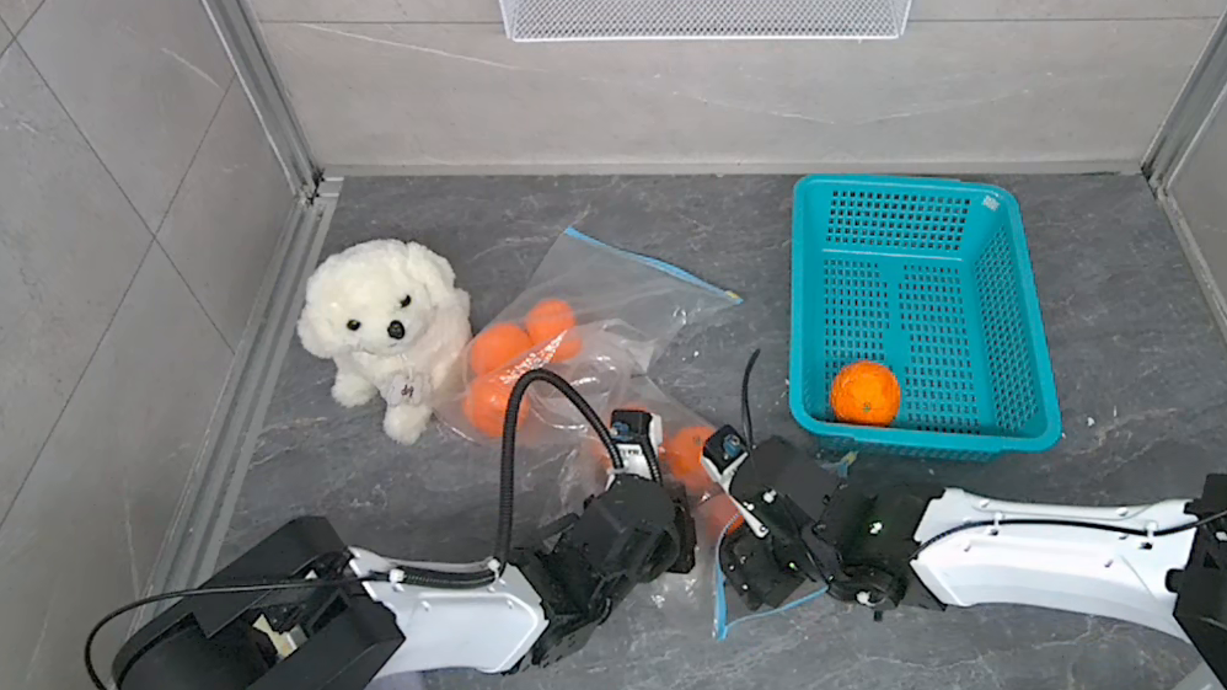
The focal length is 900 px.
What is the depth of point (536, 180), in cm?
123.1
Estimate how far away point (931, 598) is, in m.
0.610
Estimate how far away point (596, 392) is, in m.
0.884
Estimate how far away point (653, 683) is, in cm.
82.0
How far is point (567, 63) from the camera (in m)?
1.137
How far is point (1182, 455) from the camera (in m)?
0.963
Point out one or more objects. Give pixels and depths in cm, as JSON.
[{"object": "orange six", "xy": [545, 319], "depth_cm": 100.5}, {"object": "white plush dog toy", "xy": [394, 317], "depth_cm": 86.2}]
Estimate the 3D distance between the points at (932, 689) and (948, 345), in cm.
37.8
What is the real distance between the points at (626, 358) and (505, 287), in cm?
24.7
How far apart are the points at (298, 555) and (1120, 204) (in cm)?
109.1
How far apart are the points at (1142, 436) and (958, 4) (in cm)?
53.0
